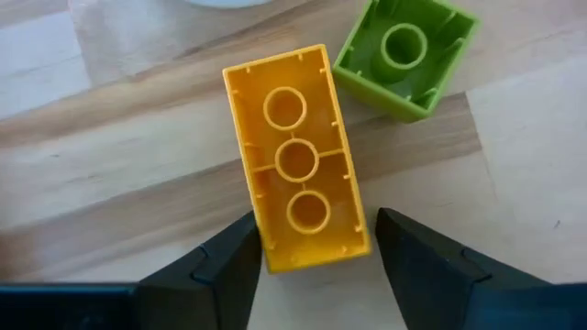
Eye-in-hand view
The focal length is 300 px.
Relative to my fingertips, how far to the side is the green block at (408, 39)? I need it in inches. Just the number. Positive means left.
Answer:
-1.0
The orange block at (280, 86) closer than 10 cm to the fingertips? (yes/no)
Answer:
Yes.
